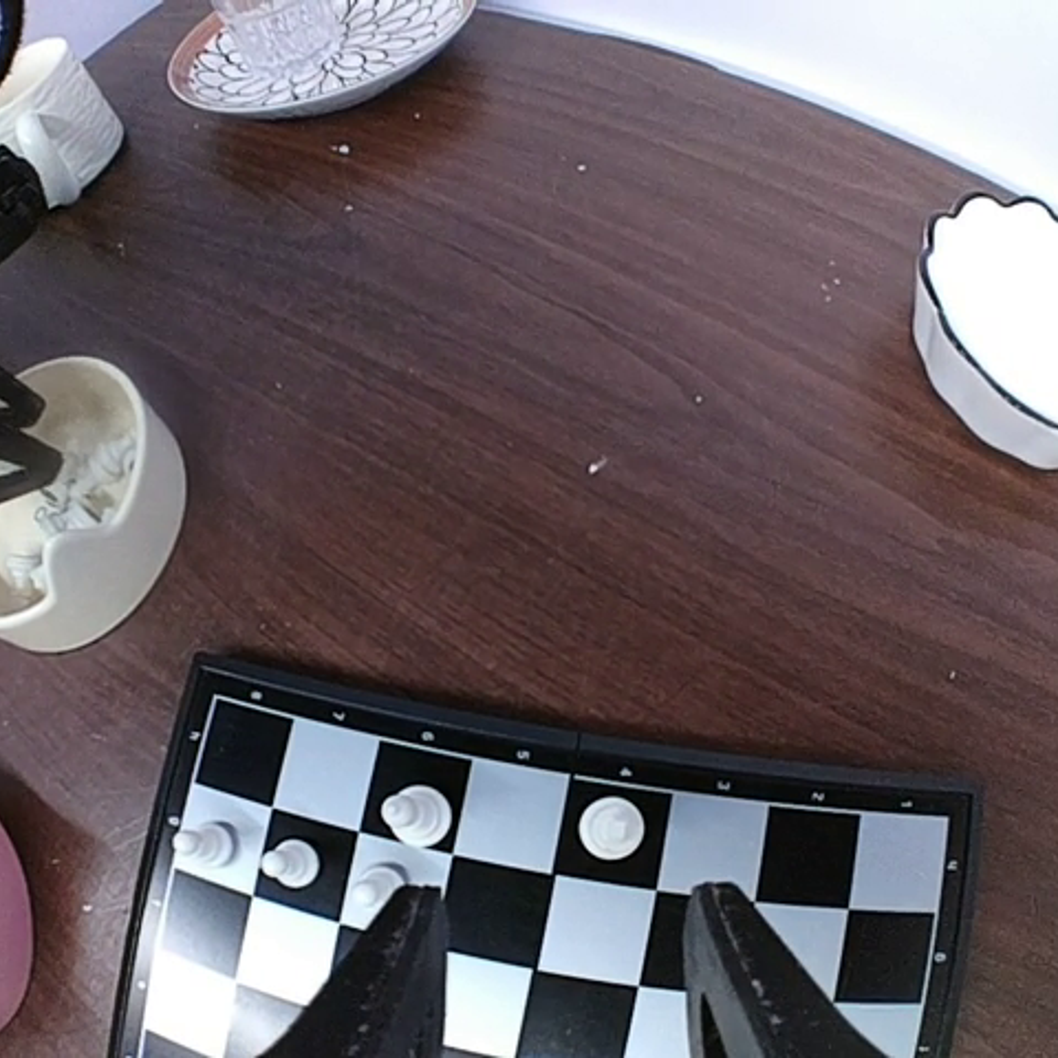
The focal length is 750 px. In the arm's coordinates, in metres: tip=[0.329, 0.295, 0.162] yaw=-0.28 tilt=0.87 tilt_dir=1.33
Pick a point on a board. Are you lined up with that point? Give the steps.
Board: at (854, 860)
Where the gripper would land, going straight down: (586, 889)
Gap right in the picture: about 0.086 m
Gap up in the picture: about 0.002 m
Picture right, in the arm's axes = (cos(yaw), sin(yaw)) = (cos(-0.28), sin(-0.28)) = (0.961, -0.276)
Picture up, in the arm's axes = (-sin(yaw), cos(yaw)) = (0.276, 0.961)
Move = gap right * picture right + gap up * picture up = 0.086 * (0.961, -0.276) + 0.002 * (0.276, 0.961) = (0.083, -0.022) m
Goal = tip + move = (0.329, 0.295) + (0.083, -0.022) = (0.412, 0.273) m
Distance to move = sqrt(0.083^2 + (-0.022)^2) = 0.086 m
Lined up (within 0.02 m)? 0.086 >= 0.02, so no
